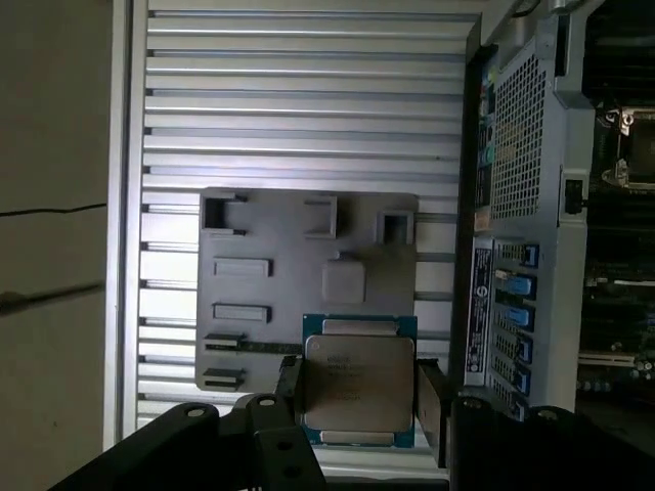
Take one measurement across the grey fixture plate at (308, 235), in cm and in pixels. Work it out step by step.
Real size ≈ 21.5 cm
Opposite edges: (198, 288), (412, 295)
Apparent size = √((412 − 198)² + (295 − 288)²) = 214 px
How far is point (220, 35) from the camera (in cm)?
40.9
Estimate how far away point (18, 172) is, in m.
1.287
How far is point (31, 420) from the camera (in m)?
1.337
